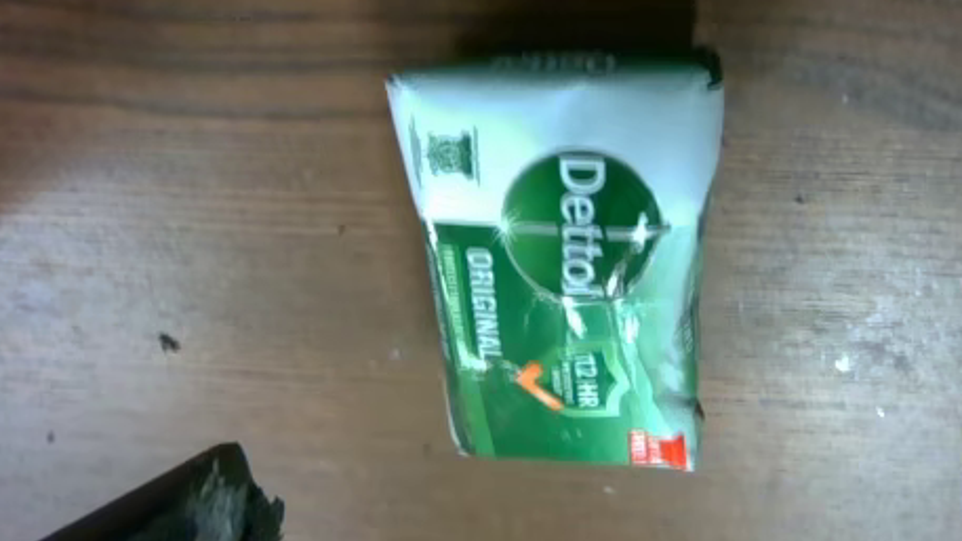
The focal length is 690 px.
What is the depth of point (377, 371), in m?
0.176
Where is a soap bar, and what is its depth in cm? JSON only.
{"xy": [558, 142], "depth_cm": 11.0}
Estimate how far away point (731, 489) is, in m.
0.186
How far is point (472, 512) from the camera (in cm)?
19.9
